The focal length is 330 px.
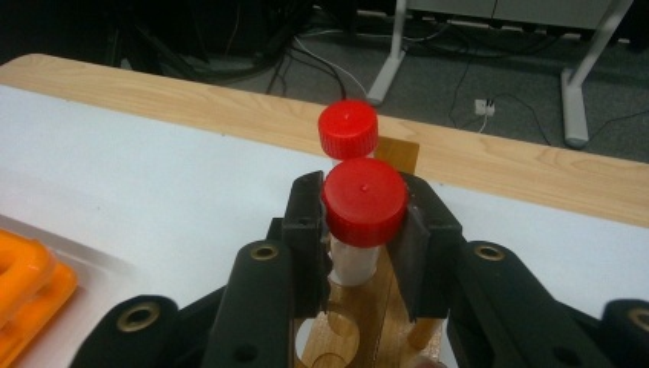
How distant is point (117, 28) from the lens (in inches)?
50.57

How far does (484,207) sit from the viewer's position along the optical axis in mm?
248

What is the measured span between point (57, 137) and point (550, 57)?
1911 mm

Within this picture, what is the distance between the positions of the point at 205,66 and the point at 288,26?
487 millimetres

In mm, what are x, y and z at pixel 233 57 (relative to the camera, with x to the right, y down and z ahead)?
(-411, -572, 1508)

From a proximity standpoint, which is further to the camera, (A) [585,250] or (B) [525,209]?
(B) [525,209]

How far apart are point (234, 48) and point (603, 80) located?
1607 millimetres

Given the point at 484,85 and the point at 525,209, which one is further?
the point at 484,85

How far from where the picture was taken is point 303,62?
5.388ft

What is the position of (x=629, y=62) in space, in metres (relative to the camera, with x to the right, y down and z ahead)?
(1.395, -0.553, 1.510)

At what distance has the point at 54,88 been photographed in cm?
41.6

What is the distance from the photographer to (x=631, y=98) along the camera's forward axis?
134.4 centimetres

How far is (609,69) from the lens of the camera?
1481 millimetres

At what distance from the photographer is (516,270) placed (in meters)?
0.063

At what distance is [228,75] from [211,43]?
0.495 feet

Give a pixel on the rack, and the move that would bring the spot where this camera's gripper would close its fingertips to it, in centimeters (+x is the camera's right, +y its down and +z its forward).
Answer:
(368, 307), offset (0.7, 3.7, 0.5)

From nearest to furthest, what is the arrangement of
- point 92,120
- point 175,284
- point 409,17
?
point 175,284 → point 92,120 → point 409,17

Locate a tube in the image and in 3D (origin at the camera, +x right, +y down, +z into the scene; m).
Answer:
[363,204], at (0.010, 0.005, 0.081)

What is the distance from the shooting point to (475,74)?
1.501 m
